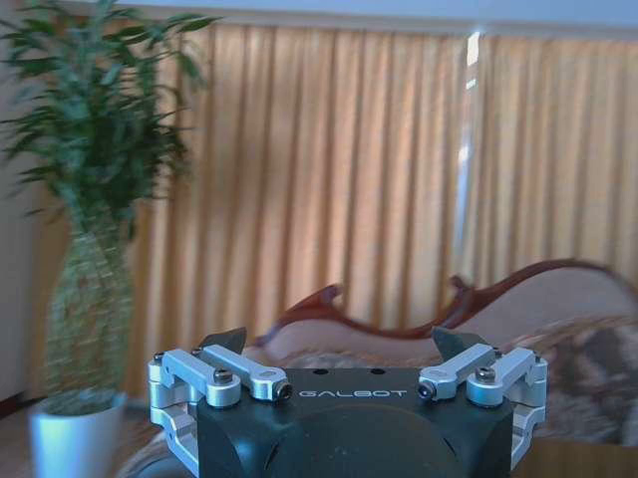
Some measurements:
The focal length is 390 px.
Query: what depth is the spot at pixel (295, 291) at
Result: 2.31 meters
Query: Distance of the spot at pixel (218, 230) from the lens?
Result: 2.31 meters
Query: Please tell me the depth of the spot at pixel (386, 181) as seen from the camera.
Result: 2.28 meters
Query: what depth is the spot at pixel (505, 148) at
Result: 2.28 meters
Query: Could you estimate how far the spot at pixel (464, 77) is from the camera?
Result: 2.26 meters
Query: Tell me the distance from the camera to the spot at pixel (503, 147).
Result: 2.28 meters
